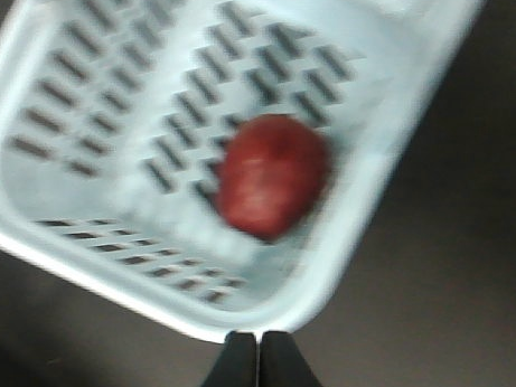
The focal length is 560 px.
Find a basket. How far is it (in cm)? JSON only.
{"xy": [111, 92], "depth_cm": 34.9}
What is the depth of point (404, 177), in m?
0.403
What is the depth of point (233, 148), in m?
0.351
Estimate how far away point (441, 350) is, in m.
0.395
